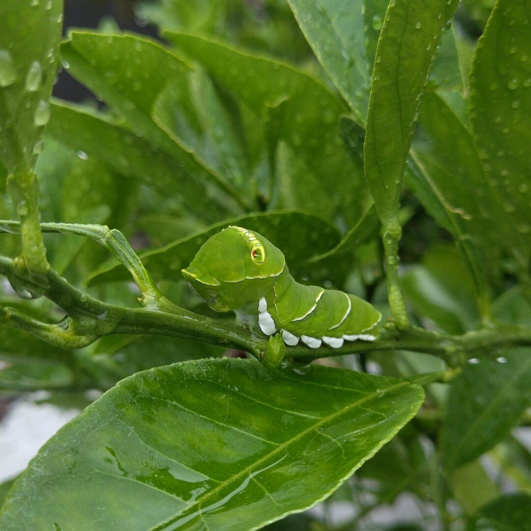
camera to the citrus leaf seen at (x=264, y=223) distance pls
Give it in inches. 7.1 inches.
